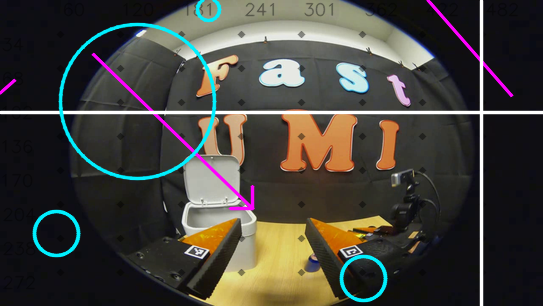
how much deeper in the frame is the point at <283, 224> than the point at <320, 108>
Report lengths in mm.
149 mm

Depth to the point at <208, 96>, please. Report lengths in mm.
731 mm

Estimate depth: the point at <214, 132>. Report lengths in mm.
731 mm

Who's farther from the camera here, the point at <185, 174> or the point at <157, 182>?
the point at <157, 182>

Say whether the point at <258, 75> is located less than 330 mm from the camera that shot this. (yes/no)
no

